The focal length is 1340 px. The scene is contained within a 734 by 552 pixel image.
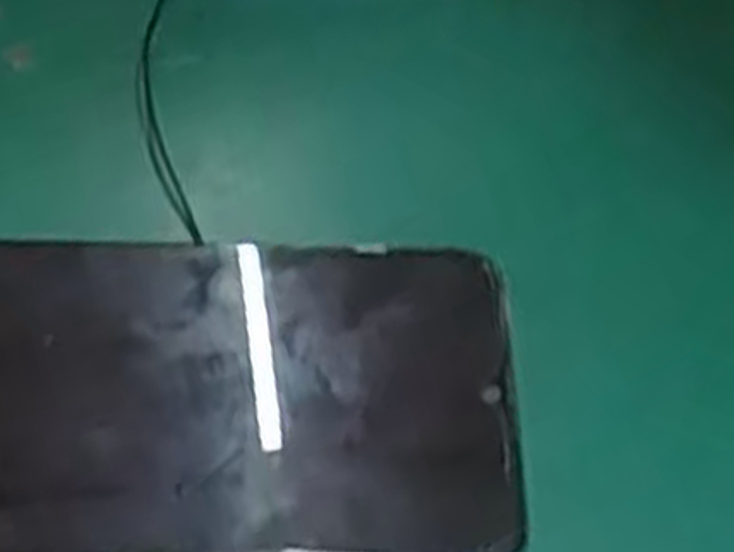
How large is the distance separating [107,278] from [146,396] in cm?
3.0

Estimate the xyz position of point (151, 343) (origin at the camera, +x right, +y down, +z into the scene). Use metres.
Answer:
(-0.042, 0.013, 0.260)

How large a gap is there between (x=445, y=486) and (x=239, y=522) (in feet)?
0.125

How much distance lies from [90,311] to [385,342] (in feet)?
0.193

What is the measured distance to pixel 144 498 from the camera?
239 mm

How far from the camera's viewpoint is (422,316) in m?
0.269

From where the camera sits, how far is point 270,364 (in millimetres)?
258

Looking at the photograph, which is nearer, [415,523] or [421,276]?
[415,523]

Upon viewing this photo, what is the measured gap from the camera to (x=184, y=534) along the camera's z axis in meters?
0.235

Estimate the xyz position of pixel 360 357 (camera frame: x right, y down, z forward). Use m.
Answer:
(-0.001, 0.016, 0.263)

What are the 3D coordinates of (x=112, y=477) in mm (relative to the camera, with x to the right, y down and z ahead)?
(-46, 37, 242)

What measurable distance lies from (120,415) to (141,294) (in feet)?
0.093

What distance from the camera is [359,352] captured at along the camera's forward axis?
10.36 inches

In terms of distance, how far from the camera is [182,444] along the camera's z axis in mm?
247

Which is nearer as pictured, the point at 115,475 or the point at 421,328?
the point at 115,475

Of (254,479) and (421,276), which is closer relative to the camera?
(254,479)

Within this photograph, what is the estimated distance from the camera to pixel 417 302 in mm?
270

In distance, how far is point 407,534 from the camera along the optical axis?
239 mm

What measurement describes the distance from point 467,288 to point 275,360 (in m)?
0.043

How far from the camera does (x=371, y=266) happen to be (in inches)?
10.82

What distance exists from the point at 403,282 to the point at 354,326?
0.049 ft
